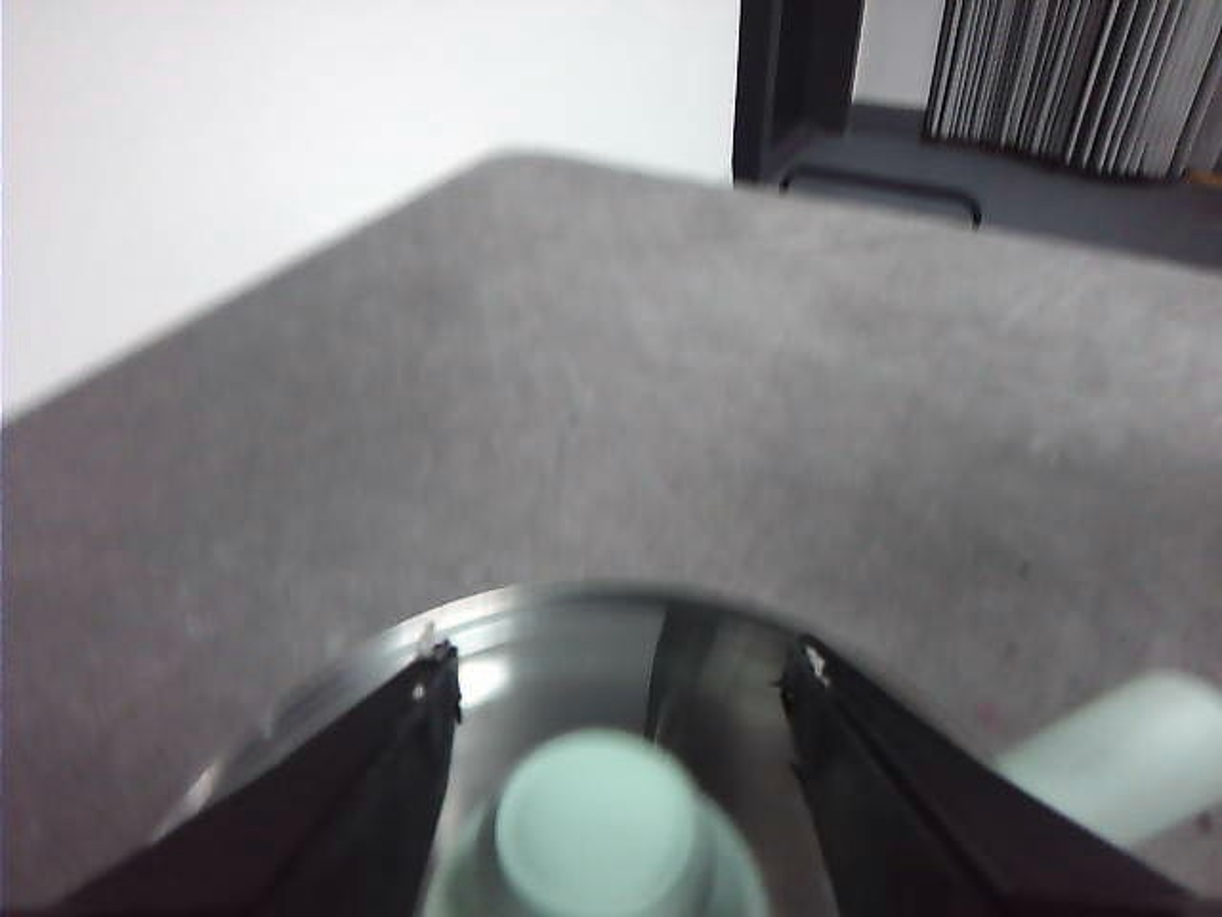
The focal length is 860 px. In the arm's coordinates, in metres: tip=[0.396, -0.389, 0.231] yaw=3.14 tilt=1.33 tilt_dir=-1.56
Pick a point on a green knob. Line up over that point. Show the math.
Green knob: at (596, 826)
Going straight down, the gripper lands at: (637, 721)
Offset right in the picture ≈ -0.005 m
Offset up in the picture ≈ -0.018 m
Picture right, in the arm's axes = (cos(yaw), sin(yaw)) = (cos(3.14), sin(3.14)) = (-1.000, 0.002)
Picture up, in the arm's axes = (-sin(yaw), cos(yaw)) = (-0.002, -1.000)
Move = offset right × picture right + offset up × picture up = -0.005 × (-1.000, 0.002) + (-0.018) × (-0.002, -1.000) = (0.005, 0.018) m
Target = tip + move = (0.396, -0.389) + (0.005, 0.018) = (0.401, -0.371) m
Distance to move = √(0.005² + 0.018²) = 0.019 m
Already lined up (within 0.02 m)? 0.019 < 0.02, so yes
